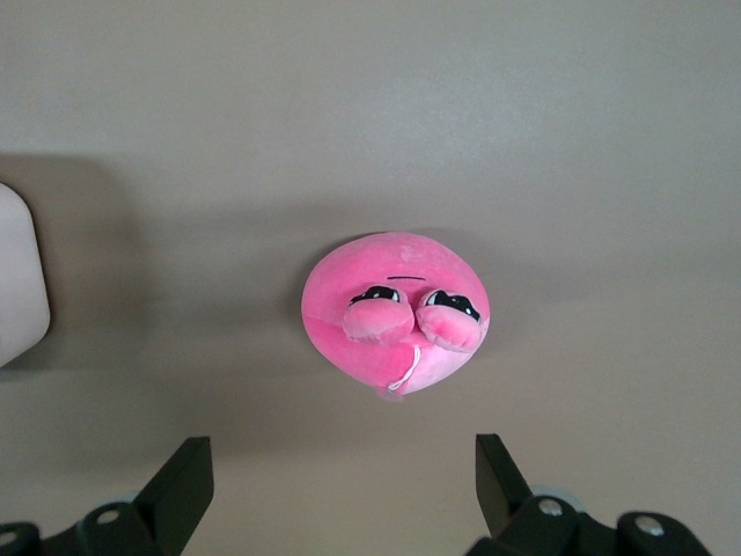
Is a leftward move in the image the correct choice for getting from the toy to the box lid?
yes

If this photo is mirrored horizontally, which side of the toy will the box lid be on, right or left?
right

